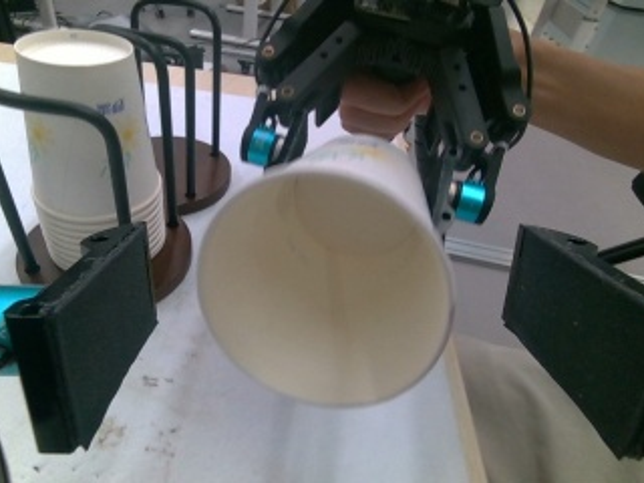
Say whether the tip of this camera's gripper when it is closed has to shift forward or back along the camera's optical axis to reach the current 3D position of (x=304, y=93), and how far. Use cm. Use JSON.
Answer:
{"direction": "forward", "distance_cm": 6.7}

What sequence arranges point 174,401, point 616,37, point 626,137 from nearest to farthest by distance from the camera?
point 174,401, point 626,137, point 616,37

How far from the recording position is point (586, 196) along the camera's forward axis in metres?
1.817

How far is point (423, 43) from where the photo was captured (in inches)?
7.30

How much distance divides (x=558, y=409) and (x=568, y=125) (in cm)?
23.5

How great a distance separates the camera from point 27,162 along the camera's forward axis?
1.145 ft

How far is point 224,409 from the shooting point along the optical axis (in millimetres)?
216

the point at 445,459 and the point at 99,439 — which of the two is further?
the point at 445,459

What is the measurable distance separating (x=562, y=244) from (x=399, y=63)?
129mm

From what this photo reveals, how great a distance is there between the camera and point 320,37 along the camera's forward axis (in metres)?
0.194

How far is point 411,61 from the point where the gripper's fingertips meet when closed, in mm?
117

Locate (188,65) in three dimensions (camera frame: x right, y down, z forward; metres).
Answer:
(-0.082, -0.109, 0.261)

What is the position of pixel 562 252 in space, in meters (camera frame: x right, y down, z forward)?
(0.044, 0.002, 0.084)

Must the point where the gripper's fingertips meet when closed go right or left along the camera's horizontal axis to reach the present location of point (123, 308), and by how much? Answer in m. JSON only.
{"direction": "left", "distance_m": 0.039}

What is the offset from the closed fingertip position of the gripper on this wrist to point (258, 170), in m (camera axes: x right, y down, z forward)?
(-0.061, -0.073, 0.288)

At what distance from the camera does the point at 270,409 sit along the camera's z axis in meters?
0.220

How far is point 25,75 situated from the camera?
0.189 metres

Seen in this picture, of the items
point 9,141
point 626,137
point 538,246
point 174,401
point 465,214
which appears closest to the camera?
point 538,246

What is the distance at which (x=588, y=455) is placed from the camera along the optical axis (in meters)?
0.362

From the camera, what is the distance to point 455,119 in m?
0.174

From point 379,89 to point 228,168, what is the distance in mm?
199

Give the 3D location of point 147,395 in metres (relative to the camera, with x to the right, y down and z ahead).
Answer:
(-0.088, 0.078, 0.214)

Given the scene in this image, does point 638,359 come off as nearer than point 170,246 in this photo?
Yes

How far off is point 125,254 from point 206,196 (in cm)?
26.3

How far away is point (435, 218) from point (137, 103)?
16.0 centimetres

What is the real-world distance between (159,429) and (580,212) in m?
1.843
